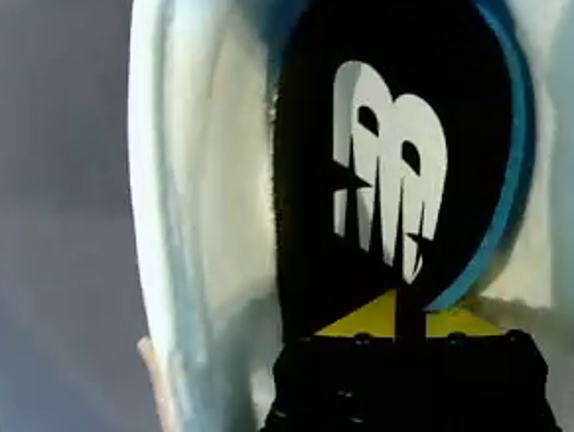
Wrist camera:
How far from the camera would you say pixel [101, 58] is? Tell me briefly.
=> Around 0.17 meters.
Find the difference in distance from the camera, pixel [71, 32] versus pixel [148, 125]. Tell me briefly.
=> Pixel [71, 32] is farther by 0.12 meters.
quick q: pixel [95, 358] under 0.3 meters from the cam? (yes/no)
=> Yes.
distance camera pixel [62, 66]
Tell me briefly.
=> Approximately 0.19 meters.
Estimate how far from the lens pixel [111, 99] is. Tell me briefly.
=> Around 0.17 meters.
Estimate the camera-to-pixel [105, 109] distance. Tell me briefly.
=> The camera is 0.18 meters from pixel [105, 109].
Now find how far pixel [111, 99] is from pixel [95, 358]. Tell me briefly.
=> Approximately 0.13 meters.
